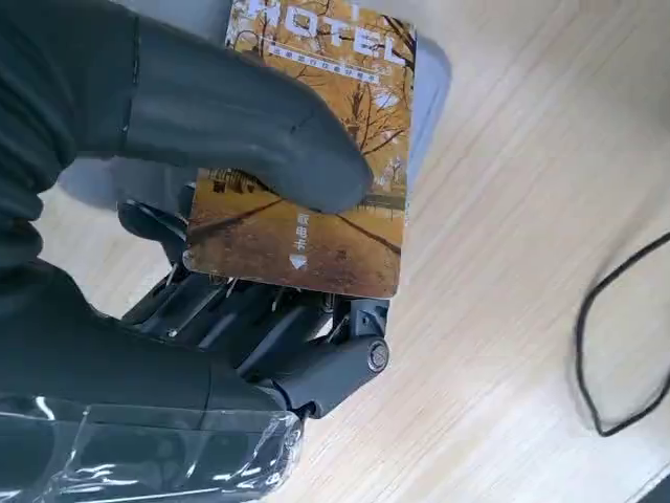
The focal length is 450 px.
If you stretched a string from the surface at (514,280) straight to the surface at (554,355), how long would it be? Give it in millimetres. They're about 81 millimetres apart.
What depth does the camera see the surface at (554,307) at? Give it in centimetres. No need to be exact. 27 centimetres or so.
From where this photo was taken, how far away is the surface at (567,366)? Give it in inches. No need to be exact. The camera is 12 inches from the surface at (567,366).
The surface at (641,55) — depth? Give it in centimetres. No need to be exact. It's 20 centimetres away.
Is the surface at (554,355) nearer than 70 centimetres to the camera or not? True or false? true
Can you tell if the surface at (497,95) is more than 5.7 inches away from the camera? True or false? true
